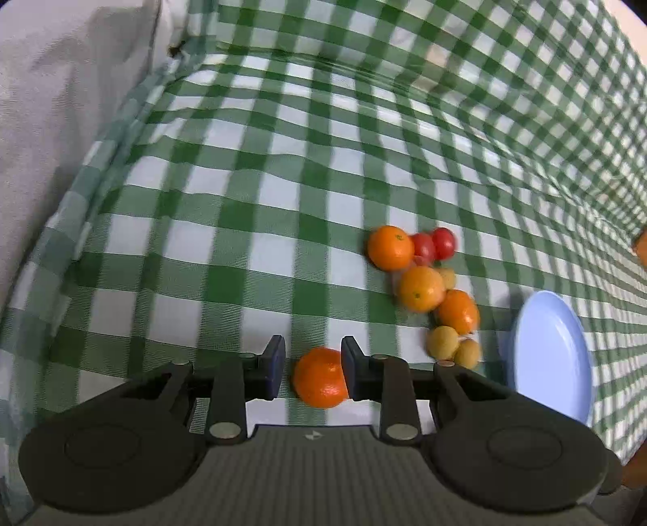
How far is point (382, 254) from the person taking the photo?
240mm

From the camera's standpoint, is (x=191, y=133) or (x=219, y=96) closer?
(x=191, y=133)

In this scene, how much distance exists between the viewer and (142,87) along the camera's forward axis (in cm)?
22.9

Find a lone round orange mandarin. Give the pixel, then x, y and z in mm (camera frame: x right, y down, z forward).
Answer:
[320,377], at (3, 65, 175)

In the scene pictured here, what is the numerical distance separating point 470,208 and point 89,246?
39.4cm

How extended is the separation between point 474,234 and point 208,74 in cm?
37.8

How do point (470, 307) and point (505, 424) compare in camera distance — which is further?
point (470, 307)

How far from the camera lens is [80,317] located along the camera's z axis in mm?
158

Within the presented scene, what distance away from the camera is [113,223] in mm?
190

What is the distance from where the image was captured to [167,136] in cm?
23.5

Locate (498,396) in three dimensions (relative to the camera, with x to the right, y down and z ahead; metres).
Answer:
(0.054, 0.037, 0.071)

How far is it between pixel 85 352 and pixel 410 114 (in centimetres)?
45.8

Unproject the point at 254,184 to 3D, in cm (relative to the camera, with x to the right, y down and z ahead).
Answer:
(-5.1, -7.2, 24.4)

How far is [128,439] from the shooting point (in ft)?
0.161

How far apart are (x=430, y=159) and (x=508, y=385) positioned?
27.9 cm

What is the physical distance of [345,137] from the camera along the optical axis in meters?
0.314

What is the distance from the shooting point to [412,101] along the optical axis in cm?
39.5

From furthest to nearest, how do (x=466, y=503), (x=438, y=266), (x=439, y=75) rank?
(x=439, y=75)
(x=438, y=266)
(x=466, y=503)
